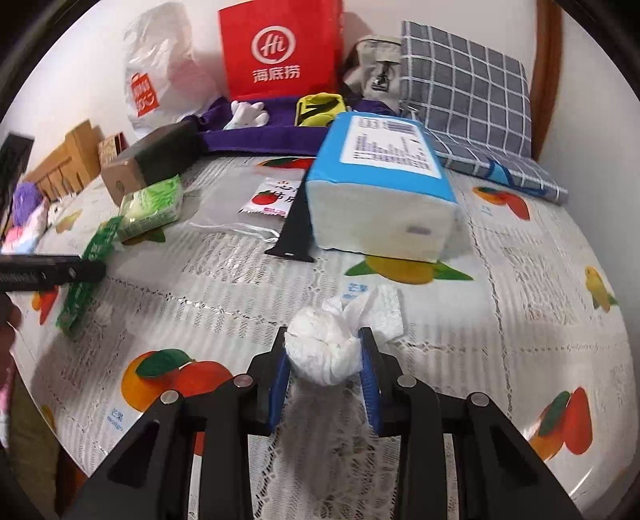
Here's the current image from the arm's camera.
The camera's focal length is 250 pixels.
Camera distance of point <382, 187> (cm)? 12.6 centimeters
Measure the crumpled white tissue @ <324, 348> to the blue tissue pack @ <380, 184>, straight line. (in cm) 8.9 centimeters
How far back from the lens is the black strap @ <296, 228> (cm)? 17.8 centimeters
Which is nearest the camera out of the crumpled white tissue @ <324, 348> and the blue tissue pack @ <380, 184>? The crumpled white tissue
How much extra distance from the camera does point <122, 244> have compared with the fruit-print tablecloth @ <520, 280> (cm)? 3.4 centimeters
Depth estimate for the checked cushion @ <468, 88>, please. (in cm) 27.1 centimeters
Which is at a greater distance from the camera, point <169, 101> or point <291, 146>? Point <169, 101>
